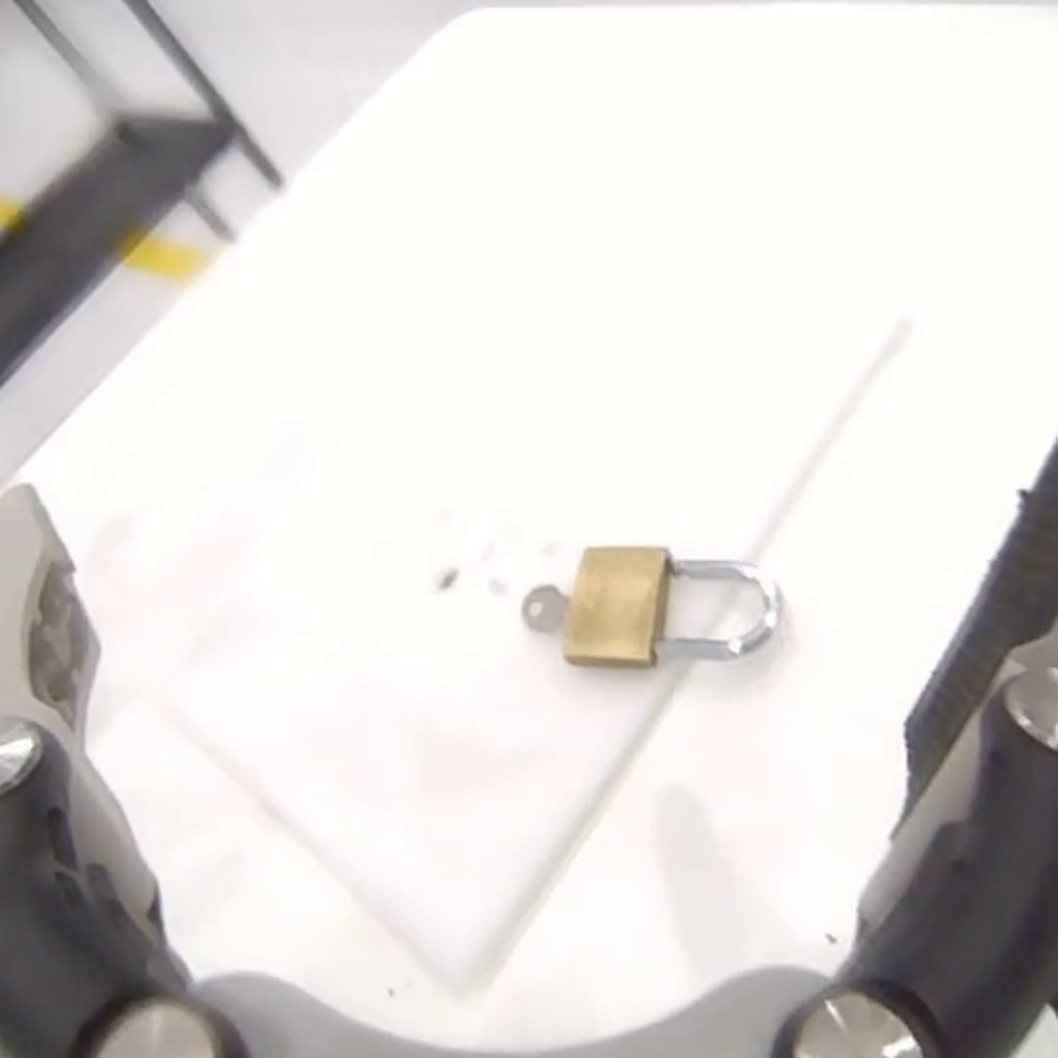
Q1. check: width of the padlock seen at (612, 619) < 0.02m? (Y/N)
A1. N

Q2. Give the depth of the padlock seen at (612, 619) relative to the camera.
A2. 0.339m

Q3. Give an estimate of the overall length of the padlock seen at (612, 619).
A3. 0.098m

